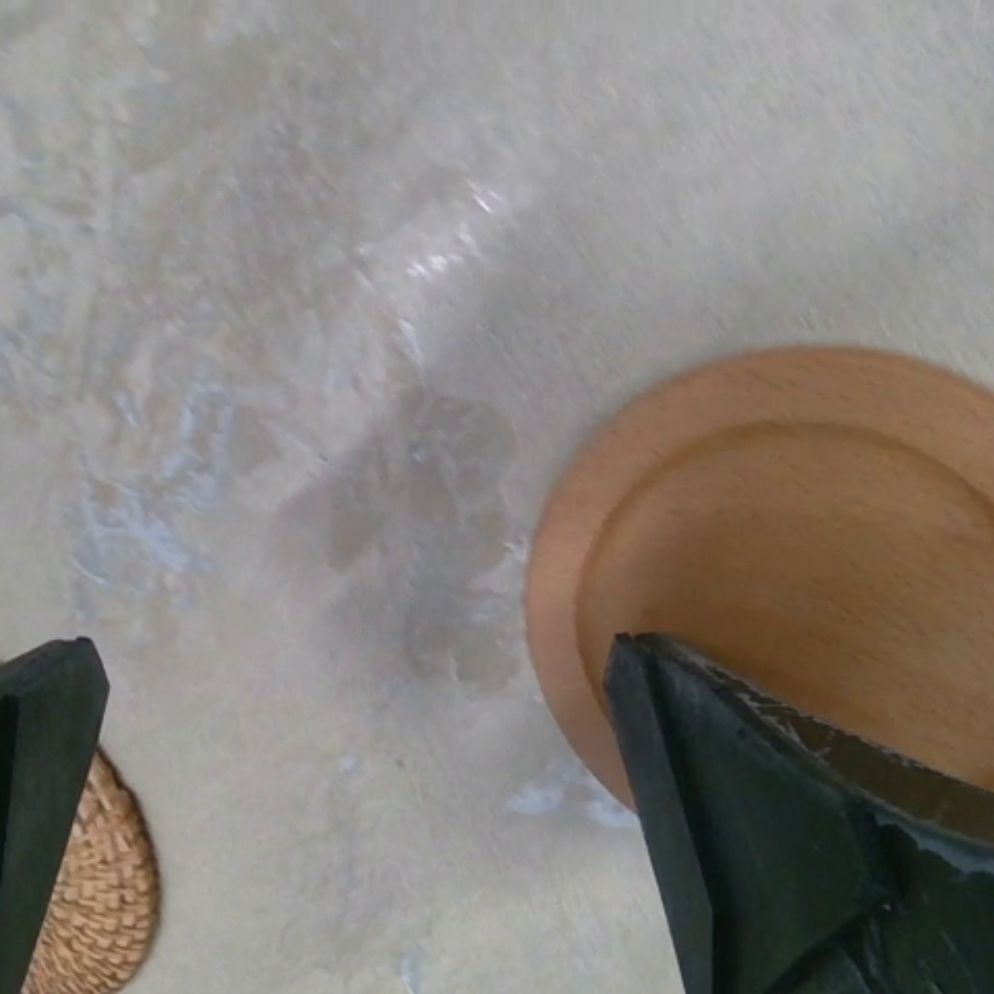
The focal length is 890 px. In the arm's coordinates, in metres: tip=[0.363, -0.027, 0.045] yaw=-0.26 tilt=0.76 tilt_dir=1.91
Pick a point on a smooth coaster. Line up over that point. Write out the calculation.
Smooth coaster: at (841, 570)
Spot straight below the gripper: (442, 601)
Error right in the image ≈ 0.070 m
Error up in the image ≈ 0.018 m
Image right, in the arm's axes = (cos(yaw), sin(yaw)) = (cos(-0.26), sin(-0.26)) = (0.966, -0.257)
Image up, in the arm's axes = (-sin(yaw), cos(yaw)) = (0.257, 0.966)
Move = error right × image right + error up × image up = 0.070 × (0.966, -0.257) + 0.018 × (0.257, 0.966) = (0.072, -0.001) m
Goal = tip + move = (0.363, -0.027) + (0.072, -0.001) = (0.435, -0.028) m
Distance to move = √(0.072² + (-0.001)²) = 0.072 m
Already lined up (within 0.02 m)? 0.072 ≥ 0.02, so no
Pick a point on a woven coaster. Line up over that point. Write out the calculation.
Woven coaster: at (106, 881)
Spot straight below the gripper: (442, 601)
Error right in the image ≈ -0.095 m
Error up in the image ≈ -0.093 m
Image right, in the arm's axes = (cos(yaw), sin(yaw)) = (cos(-0.26), sin(-0.26)) = (0.966, -0.257)
Image up, in the arm's axes = (-sin(yaw), cos(yaw)) = (0.257, 0.966)
Move = error right × image right + error up × image up = -0.095 × (0.966, -0.257) + (-0.093) × (0.257, 0.966) = (-0.116, -0.065) m
Goal = tip + move = (0.363, -0.027) + (-0.116, -0.065) = (0.247, -0.092) m
Distance to move = √((-0.116)² + (-0.065)²) = 0.133 m
Already lined up (within 0.02 m)? 0.133 ≥ 0.02, so no
